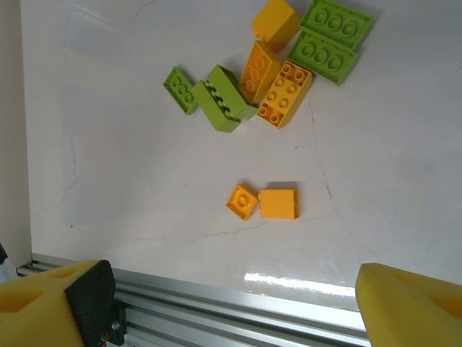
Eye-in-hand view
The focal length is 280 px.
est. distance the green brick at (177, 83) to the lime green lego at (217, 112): 10.1 centimetres
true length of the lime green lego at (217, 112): 6.9 centimetres
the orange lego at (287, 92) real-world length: 6.2 centimetres
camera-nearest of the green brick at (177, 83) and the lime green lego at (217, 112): the lime green lego
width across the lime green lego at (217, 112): 2.5 centimetres
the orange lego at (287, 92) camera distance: 28.8 centimetres
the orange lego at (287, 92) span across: 3.5 centimetres
